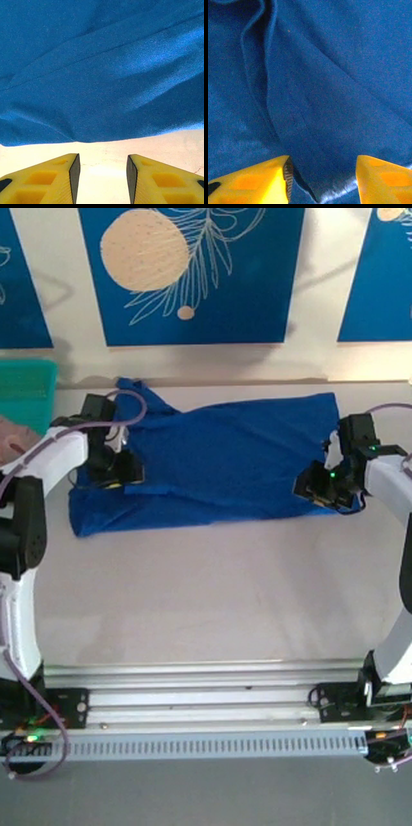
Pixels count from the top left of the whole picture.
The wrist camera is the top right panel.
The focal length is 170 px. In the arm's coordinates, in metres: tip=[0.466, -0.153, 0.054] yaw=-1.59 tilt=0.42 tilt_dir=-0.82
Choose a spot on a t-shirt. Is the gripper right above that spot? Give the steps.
T-shirt: at (355, 64)
Spot straight below the gripper: (313, 147)
Error right in the picture ≈ 0.030 m
Error up in the picture ≈ 0.056 m
Picture right, in the arm's axes = (cos(yaw), sin(yaw)) = (cos(-1.59), sin(-1.59)) = (-0.019, -1.000)
Picture up, in the arm's axes = (-sin(yaw), cos(yaw)) = (1.000, -0.019)
Move = error right · picture right + error up · picture up = 0.030 · (-0.019, -1.000) + 0.056 · (1.000, -0.019) = (0.055, -0.031) m
New position = tip + move = (0.466, -0.153) + (0.055, -0.031) = (0.521, -0.184) m
Length of the move = √(0.055² + (-0.031)²) = 0.063 m
Lined up (within 0.02 m)? 0.063 ≥ 0.02, so no
